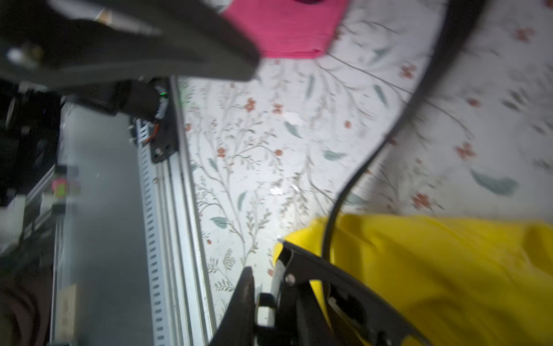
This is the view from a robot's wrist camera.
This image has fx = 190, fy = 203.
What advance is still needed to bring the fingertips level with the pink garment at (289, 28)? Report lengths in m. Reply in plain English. For the fingertips to be even with the pink garment at (289, 28), the arm must advance 0.240 m.
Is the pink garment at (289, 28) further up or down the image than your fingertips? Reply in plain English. The pink garment at (289, 28) is further up in the image.
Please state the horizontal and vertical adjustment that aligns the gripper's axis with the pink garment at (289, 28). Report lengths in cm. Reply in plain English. Aligning the claw with the pink garment at (289, 28) in gripper coordinates takes 1.6 cm to the right and 12.9 cm up.
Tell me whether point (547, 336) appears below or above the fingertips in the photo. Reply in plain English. In the photo, point (547, 336) is below the fingertips.
